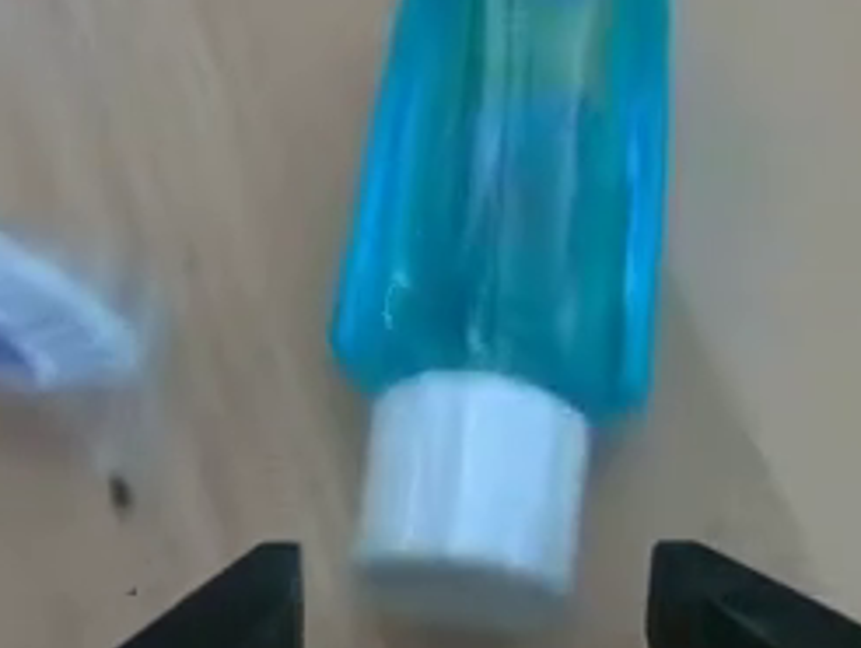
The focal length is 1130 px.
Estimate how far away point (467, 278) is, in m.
0.121
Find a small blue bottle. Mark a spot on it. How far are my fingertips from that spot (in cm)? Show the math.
Where the fingertips would meet: pixel (474, 583), depth ≈ 10.9 cm
Small blue bottle: pixel (505, 152), depth ≈ 12.8 cm
Forward = object depth - fingertip depth = 12.8 - 10.9 = 1.9 cm
Right of the fingertips ≈ 0.6 cm
Down from the fingertips ≈ -4.5 cm
Total distance = sqrt(forward^2 + right^2 + down^2) = sqrt(1.9^2 + 0.6^2 + (-4.5)^2) = 4.9 cm
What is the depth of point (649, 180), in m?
0.131
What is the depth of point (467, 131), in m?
0.131
